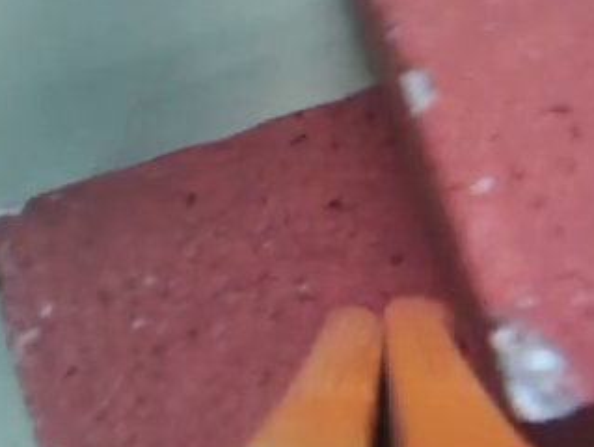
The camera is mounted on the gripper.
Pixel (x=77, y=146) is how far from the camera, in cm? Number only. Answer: 21.7
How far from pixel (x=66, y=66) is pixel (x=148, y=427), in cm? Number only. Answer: 9.1
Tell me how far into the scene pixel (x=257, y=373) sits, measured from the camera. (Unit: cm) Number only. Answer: 16.4
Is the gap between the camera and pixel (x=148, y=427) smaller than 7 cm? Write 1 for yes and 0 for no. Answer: 0
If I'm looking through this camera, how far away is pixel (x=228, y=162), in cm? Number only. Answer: 16.2
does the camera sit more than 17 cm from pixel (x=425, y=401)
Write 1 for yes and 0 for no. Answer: 0
